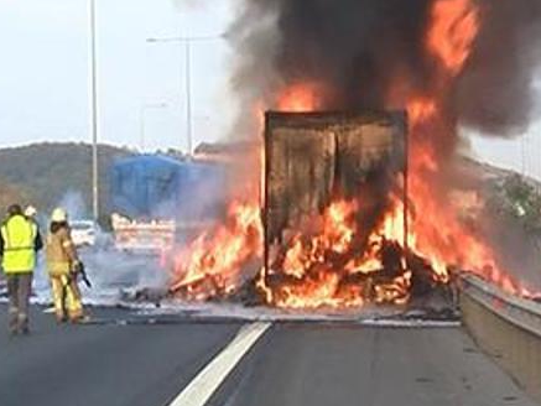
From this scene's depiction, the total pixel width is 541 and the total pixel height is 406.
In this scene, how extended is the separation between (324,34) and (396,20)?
1212mm

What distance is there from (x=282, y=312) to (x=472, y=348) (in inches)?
256

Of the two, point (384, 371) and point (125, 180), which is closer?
point (384, 371)

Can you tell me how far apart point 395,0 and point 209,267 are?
5456 mm

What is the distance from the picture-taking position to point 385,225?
28.0 meters

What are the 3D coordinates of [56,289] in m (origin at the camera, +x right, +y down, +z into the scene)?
(-2.98, 1.20, 25.29)

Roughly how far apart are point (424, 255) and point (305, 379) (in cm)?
1279

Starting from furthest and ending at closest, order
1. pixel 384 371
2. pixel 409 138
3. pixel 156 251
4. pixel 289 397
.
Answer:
pixel 156 251 > pixel 409 138 > pixel 384 371 > pixel 289 397

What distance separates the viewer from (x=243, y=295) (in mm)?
28708

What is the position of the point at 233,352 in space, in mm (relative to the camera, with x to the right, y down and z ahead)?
(-403, 1616, 19741)

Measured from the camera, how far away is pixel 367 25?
2968 cm

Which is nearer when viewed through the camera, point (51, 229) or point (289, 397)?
point (289, 397)

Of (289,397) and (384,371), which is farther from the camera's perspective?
(384,371)

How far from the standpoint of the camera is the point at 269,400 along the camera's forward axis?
14.6 meters

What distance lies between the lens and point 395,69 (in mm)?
30303

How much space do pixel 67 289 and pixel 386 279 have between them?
525 cm

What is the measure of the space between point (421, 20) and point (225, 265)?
205 inches

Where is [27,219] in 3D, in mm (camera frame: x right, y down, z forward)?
(-3154, 217, 23636)

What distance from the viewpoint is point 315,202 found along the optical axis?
28.0 metres

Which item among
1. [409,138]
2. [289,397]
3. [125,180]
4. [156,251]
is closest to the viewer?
[289,397]

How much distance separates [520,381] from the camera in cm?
1634

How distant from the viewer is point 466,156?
1215 inches

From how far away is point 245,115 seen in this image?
3195 centimetres
